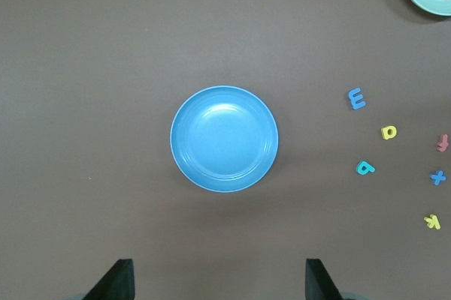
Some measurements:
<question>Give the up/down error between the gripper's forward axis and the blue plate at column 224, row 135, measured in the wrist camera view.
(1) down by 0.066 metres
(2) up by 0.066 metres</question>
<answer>(2)</answer>
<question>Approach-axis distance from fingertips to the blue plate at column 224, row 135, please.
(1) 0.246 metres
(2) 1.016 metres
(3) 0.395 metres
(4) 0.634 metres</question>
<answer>(3)</answer>
